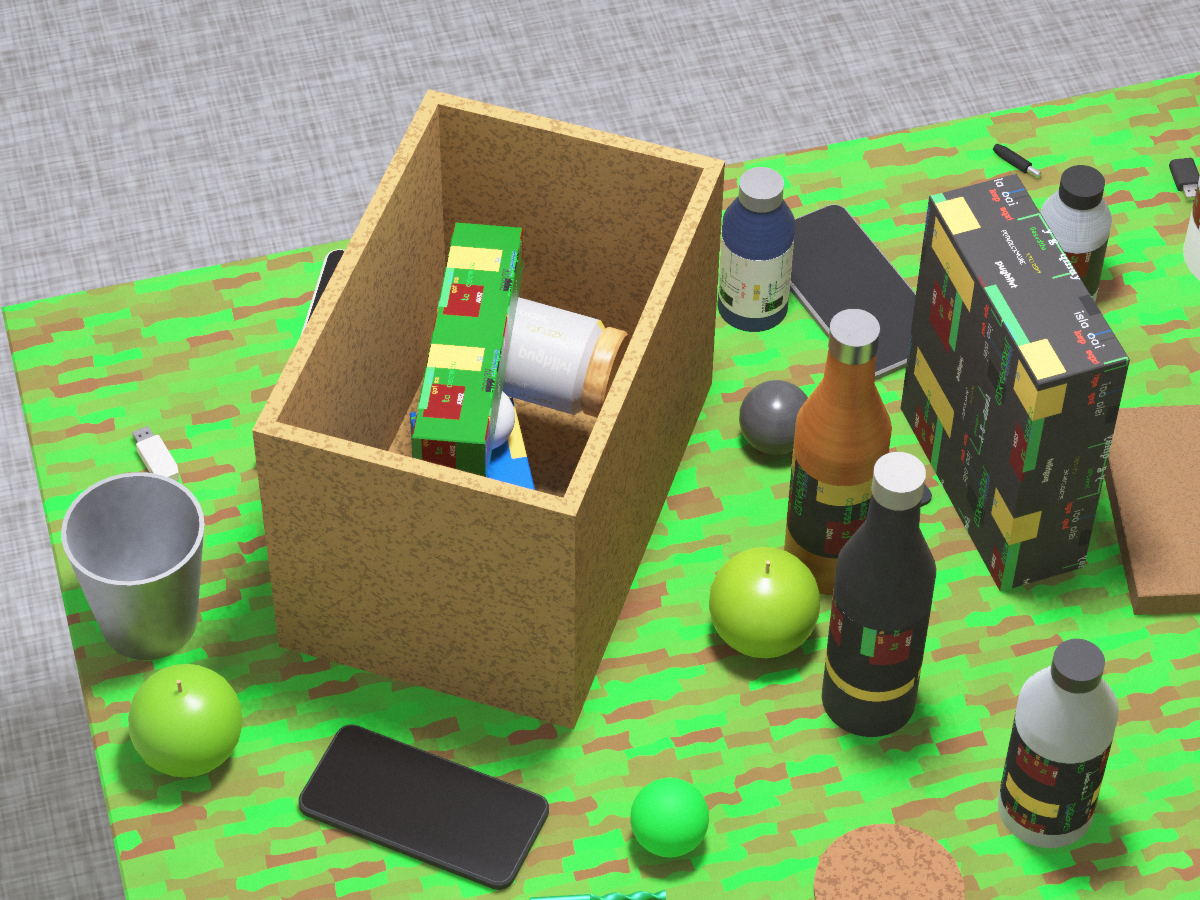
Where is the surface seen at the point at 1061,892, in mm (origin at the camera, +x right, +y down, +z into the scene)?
(280, 269, 1868)

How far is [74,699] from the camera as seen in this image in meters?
2.745

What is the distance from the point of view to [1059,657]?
70.20 inches

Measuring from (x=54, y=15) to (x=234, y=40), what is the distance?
19.9 cm

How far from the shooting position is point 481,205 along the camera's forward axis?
6.685ft

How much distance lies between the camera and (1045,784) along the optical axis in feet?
6.022

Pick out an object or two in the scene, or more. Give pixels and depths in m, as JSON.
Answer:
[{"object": "ball", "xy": [771, 416], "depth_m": 2.043}, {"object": "cup", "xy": [137, 547], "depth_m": 1.980}]

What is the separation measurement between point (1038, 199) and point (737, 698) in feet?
1.625

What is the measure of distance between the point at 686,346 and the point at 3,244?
1294 mm

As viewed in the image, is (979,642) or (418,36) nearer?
(979,642)

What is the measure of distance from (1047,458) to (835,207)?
1.213ft

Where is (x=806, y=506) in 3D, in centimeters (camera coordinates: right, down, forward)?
(13.1, 3.6, 194.7)

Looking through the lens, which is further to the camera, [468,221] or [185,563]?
[468,221]

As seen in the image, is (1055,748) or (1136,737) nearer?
(1055,748)

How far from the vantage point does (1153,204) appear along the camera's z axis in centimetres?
222.9

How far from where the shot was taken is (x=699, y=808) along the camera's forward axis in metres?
1.856

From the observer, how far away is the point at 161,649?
196.1 centimetres

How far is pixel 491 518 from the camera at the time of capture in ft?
5.890
